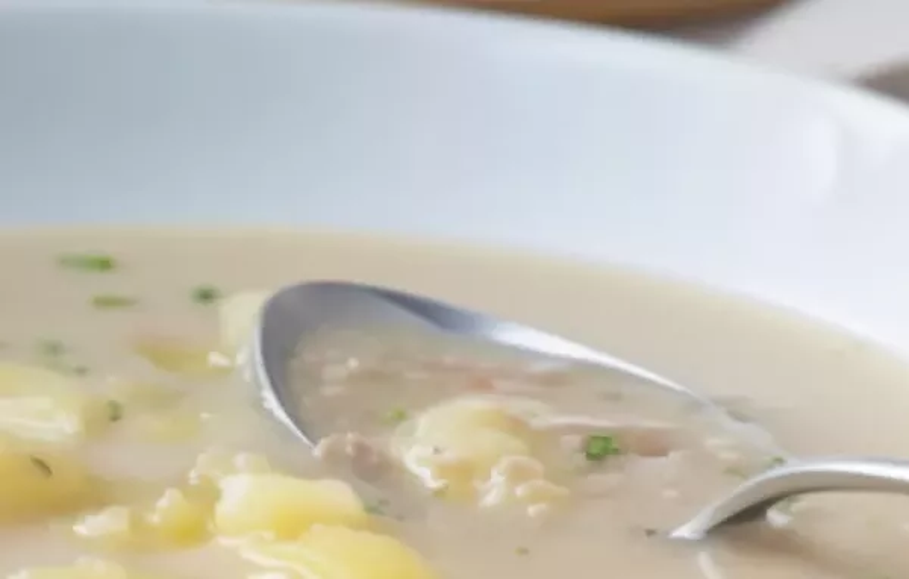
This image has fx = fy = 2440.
Prompt: How much distance separates the camera from the green herb garnish at 88,262? A rough figure will do. Use a full sentence.
Response: The green herb garnish at 88,262 is at a depth of 35 cm.

Prompt: What's the distance between the green herb garnish at 88,262 and the piece of meat at 355,455? A rough figure will do. Use a full sentence.
Response: The estimated distance from the piece of meat at 355,455 to the green herb garnish at 88,262 is 7 cm.

Prompt: The piece of meat at 355,455 — depth? A rough figure will do. Use a full sentence.
Response: The piece of meat at 355,455 is at a depth of 30 cm.

Prompt: Which of the surface at 638,155 or the yellow potato piece at 284,505 is the shorter distance from the camera? Use a full sentence.
Response: Of the yellow potato piece at 284,505 and the surface at 638,155, the one nearer the lens is the yellow potato piece at 284,505.

Prompt: Taking depth into account, what's the distance between the yellow potato piece at 284,505 and the surface at 638,155? A rough figure will do. Use a full sentence.
Response: The direct distance between the yellow potato piece at 284,505 and the surface at 638,155 works out to 10 cm.

Prompt: What's the straight distance from the surface at 358,225 over to the surface at 211,272? A rough figure will do. Use a full sentence.
Response: The segment joining the surface at 358,225 and the surface at 211,272 has a length of 3 cm.

